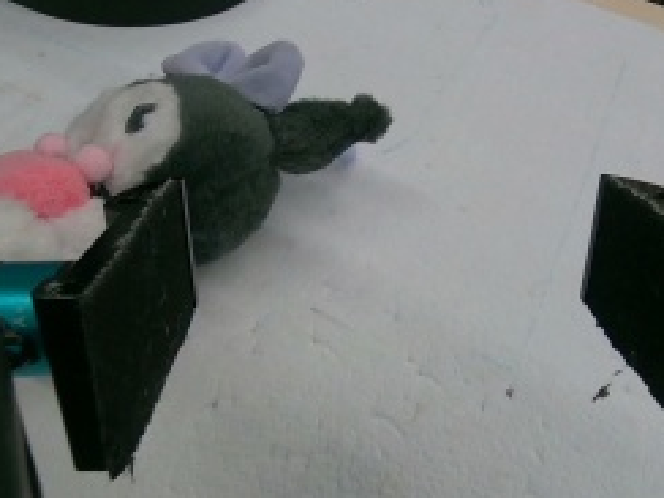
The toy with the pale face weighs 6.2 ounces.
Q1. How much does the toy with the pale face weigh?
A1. The toy with the pale face weighs 6.2 ounces.

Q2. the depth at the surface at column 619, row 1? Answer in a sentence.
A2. That's 0.357 m.

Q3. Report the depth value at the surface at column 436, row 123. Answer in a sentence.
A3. Its depth is about 0.252 m.

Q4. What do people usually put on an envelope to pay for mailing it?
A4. A postage stamp

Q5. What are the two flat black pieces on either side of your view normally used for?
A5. They are gripper fingers, used for grasping and holding objects.

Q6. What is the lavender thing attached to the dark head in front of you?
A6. A fabric bow

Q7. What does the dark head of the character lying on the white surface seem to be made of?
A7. Soft, fuzzy plush fabric

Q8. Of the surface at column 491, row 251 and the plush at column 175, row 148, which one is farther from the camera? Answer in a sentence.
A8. The more distant is the surface at column 491, row 251.

